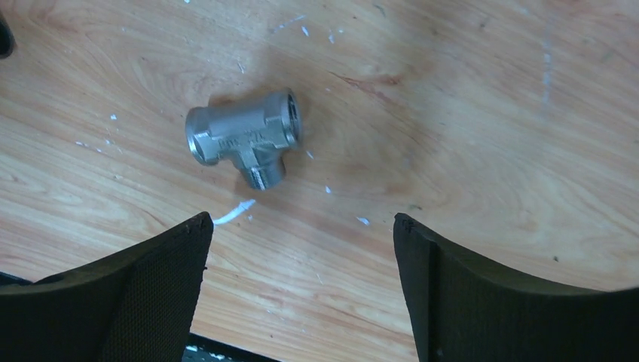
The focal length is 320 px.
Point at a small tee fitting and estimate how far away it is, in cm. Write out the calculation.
Location: (241, 139)
Endpoints: (193, 156), (300, 134)
Size in pixels = √((300 - 193)² + (156 - 134)²) = 109 px
Real size ≈ 4.5 cm
Depth = focal length · real size / size in pixels = 320 · 4.5 / 109 = 13.2 cm
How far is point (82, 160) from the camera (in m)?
0.165
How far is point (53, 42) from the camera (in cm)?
13.9
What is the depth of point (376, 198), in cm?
16.5
